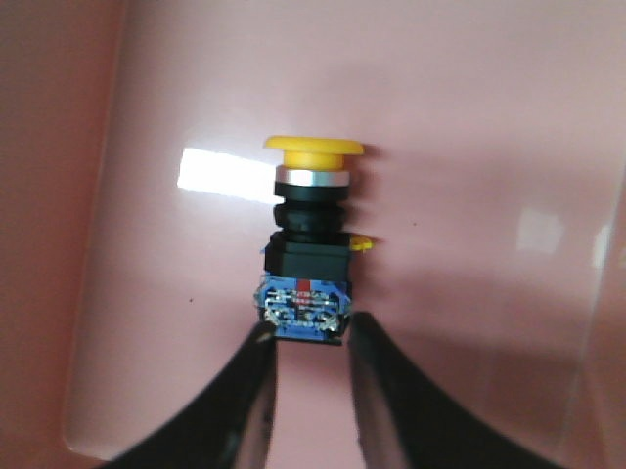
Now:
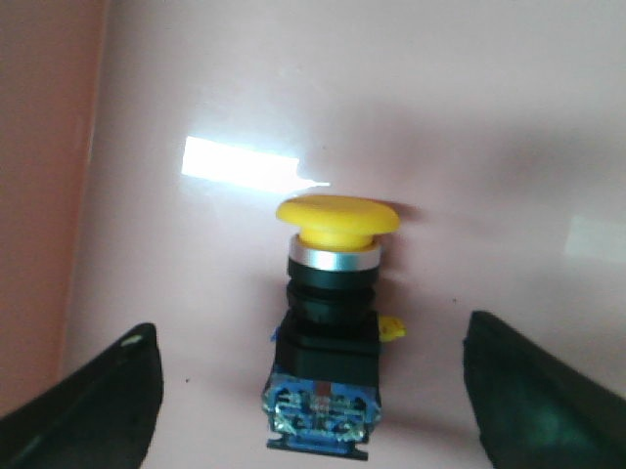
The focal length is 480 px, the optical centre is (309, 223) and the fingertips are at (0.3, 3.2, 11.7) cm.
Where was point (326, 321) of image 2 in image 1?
[305, 228]
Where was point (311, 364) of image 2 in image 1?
[293, 265]
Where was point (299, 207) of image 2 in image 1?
[281, 137]
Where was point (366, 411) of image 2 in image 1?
[339, 304]
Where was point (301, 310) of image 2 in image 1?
[285, 221]
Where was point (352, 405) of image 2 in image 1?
[328, 298]
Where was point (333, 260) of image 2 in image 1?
[310, 177]
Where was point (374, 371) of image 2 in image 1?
[345, 270]
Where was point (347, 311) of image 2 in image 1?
[322, 220]
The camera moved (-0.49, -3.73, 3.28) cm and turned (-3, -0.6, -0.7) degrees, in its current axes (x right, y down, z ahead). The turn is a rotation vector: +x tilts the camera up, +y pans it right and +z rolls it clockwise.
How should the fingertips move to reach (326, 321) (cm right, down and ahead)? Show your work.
Match in image 1: (305, 228)
Lens distortion: small
Corrected for the turn = (305, 228) rotated by (3, 0.6, 0.7) degrees = (310, 203)
Disparity in y = 203 - 321 = -118 px
Pixels from centre = 203 - 223 = -20 px
Depth = (focal length × move down - pixels from centre × move ahead) / disparity = (480 × (-3.73) - (-20) × 3.28) / (-118) = (-1790.4 - (-65.6)) / (-118) = -1724.8 / (-118) = 14.6 cm
Right of the camera = (x - centre x) × depth / focal length = (326 - 309) × 14.6 / 480 = 0.5 cm
Down from the camera = (y - centre y) × depth / focal length = (321 - 223) × 14.6 / 480 = 3.0 cm
Offset = (right, down, depth) - fingertips = (0.5, 3.0, 14.6) - (0.3, 3.2, 11.7) = (0.2, -0.2, 2.9) cm
Between the fingers? no
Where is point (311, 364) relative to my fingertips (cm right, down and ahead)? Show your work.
Match in image 1: (293, 265)
Lens distortion: small
Corrected for the turn = (293, 265) rotated by (3, 0.6, 0.7) degrees = (298, 240)
Disparity in y = 240 - 364 = -124 px
Pixels from centre = 240 - 223 = 17 px
Depth = (focal length × move down - pixels from centre × move ahead) / disparity = (480 × (-3.73) - 17 × 3.28) / (-124) = (-1790.4 - 55.76) / (-124) = -1846.16 / (-124) = 14.9 cm
Right of the camera = (x - centre x) × depth / focal length = (311 - 309) × 14.9 / 480 = 0.1 cm
Down from the camera = (y - centre y) × depth / focal length = (364 - 223) × 14.9 / 480 = 4.4 cm
Offset = (right, down, depth) - fingertips = (0.1, 4.4, 14.9) - (0.3, 3.2, 11.7) = (-0.2, 1.2, 3.2) cm
Between the fingers? no
